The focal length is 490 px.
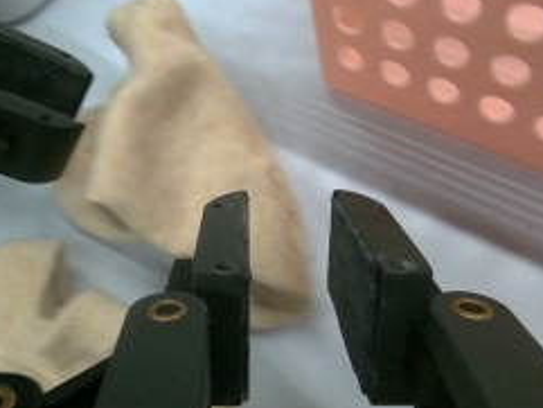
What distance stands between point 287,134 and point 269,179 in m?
0.04

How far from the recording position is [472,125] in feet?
0.48

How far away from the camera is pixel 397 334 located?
76 millimetres

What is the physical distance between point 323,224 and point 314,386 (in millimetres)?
48

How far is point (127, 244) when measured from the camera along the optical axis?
0.16 m

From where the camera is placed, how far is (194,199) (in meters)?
0.14

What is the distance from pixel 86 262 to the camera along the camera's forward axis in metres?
0.16

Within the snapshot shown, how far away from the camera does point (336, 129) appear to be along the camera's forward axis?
0.553 ft

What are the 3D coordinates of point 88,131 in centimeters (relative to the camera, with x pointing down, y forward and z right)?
(-2.5, 16.9, -6.4)

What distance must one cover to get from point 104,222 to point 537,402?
13.3 cm

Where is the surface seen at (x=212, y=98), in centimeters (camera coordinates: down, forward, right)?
(-3.2, 14.8, -1.8)

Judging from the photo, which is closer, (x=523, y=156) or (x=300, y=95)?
(x=523, y=156)

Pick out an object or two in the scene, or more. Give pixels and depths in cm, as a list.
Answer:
- pink basket [539, 82]: 11.9 cm

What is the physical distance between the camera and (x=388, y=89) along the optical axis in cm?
15.4

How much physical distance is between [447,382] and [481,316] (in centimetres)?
1.1

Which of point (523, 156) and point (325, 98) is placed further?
point (325, 98)

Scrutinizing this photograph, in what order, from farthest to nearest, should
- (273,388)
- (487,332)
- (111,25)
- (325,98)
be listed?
(325,98) > (111,25) > (273,388) > (487,332)

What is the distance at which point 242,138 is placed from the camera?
142mm
